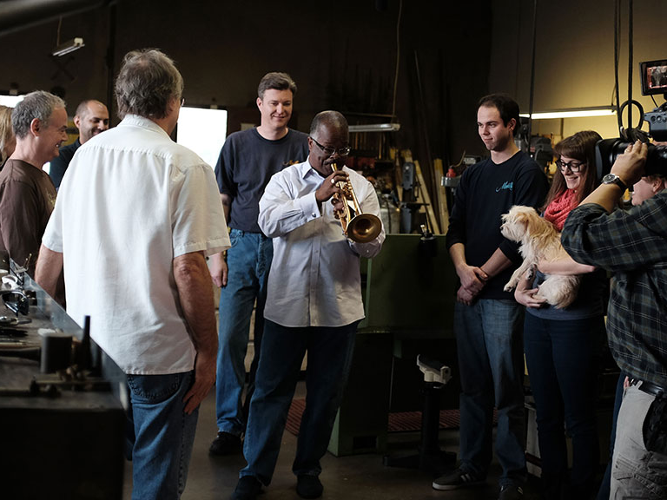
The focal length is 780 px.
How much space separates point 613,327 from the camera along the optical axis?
2.21 m

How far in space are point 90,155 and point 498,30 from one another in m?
7.59

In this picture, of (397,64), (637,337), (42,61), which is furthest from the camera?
(397,64)

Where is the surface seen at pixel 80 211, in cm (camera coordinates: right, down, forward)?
(-72, -11, 221)

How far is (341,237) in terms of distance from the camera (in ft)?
11.1

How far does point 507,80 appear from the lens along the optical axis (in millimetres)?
8791

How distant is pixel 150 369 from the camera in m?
2.15

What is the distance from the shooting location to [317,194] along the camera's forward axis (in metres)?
3.20

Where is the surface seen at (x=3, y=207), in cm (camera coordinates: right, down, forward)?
(-124, -16, 294)

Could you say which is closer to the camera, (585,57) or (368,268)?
(368,268)

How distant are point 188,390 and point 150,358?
0.16 meters

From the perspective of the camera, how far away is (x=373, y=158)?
7434 millimetres

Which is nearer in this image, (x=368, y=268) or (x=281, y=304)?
(x=281, y=304)

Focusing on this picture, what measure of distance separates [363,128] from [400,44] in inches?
98.3

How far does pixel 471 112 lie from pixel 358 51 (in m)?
1.56

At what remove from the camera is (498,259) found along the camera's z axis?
3.44m

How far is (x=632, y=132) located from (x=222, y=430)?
8.60 feet

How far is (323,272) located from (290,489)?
3.41 feet

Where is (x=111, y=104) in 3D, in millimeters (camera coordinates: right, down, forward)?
(-1959, -1285, 6897)

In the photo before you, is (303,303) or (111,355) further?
(303,303)

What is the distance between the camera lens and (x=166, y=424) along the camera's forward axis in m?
2.19

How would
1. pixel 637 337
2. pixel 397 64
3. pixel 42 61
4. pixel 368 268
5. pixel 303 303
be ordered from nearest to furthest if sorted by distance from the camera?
pixel 637 337, pixel 303 303, pixel 368 268, pixel 42 61, pixel 397 64

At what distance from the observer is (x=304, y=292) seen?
3320 mm
